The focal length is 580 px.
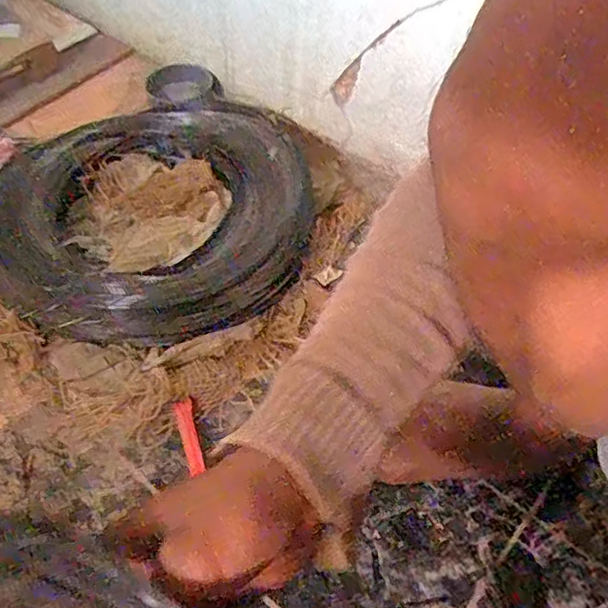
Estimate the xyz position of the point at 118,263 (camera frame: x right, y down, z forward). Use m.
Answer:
(-0.187, -0.040, 0.577)

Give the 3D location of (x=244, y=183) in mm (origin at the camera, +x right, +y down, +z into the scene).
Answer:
(-68, -135, 661)

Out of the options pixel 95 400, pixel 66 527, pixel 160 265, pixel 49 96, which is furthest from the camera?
pixel 49 96

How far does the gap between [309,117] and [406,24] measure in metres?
0.185

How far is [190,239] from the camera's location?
1.996ft

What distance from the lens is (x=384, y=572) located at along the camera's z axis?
1.492 ft

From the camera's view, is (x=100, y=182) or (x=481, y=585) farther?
(x=100, y=182)

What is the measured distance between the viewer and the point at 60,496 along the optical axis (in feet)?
1.546

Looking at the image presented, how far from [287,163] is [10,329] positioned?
0.346m

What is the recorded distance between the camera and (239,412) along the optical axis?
0.538 metres

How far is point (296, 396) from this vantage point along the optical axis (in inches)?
11.35

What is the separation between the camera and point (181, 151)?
70.9 cm

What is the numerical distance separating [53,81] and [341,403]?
753 mm

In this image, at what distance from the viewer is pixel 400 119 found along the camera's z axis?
2.363 ft

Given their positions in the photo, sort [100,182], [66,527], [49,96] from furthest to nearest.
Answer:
[49,96] → [100,182] → [66,527]

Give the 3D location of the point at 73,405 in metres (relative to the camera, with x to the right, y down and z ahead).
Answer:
(-0.214, 0.094, 0.521)

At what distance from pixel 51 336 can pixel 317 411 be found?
0.369 metres

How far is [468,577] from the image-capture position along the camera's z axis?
46.4 cm

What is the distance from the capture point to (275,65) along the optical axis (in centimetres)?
77.3

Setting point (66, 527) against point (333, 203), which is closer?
point (66, 527)

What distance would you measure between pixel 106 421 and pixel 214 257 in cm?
19.4

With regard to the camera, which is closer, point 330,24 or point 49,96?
point 330,24

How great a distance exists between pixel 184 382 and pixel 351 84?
417 mm
